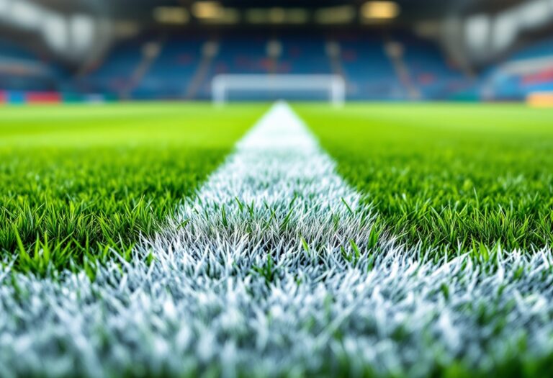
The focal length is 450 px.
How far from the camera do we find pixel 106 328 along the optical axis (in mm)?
466

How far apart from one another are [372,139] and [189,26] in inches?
1096

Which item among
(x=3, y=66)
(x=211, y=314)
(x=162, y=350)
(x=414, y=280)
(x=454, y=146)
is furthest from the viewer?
(x=3, y=66)

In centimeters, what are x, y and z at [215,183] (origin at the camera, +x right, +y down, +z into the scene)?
(-19, -2, 144)

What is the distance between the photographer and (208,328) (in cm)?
46

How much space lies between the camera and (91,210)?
97 centimetres

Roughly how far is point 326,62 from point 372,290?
2695 cm

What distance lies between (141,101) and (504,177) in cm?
2324

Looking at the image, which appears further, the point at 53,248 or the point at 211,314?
the point at 53,248

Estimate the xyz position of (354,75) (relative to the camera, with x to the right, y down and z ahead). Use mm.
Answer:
(4408, -6379, 25500)

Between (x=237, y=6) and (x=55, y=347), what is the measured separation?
2754cm

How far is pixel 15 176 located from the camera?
1537 millimetres

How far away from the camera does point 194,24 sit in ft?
93.2

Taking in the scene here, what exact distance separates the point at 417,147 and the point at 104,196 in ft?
7.00

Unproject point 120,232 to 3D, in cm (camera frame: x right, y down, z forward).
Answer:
(-29, 8, 84)

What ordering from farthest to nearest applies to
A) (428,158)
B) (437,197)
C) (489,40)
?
(489,40) → (428,158) → (437,197)

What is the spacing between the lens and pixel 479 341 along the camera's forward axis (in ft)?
1.47

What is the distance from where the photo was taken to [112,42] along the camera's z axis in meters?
28.1

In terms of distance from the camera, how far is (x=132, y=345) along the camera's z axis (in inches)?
17.3

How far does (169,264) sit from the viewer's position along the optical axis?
0.68m

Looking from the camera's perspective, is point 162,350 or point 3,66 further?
point 3,66

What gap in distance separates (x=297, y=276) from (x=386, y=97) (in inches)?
989

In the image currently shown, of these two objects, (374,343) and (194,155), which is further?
(194,155)
